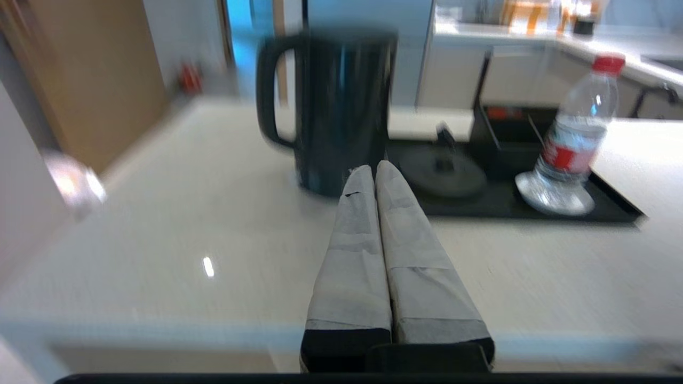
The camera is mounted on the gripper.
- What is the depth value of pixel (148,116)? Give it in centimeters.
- 182.2 cm
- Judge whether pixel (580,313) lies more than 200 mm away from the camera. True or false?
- True
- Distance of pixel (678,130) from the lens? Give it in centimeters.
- 80.8 cm
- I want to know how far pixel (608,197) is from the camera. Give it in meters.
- 0.554 m
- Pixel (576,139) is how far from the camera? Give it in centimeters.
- 45.4 cm
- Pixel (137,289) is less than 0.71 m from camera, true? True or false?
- True
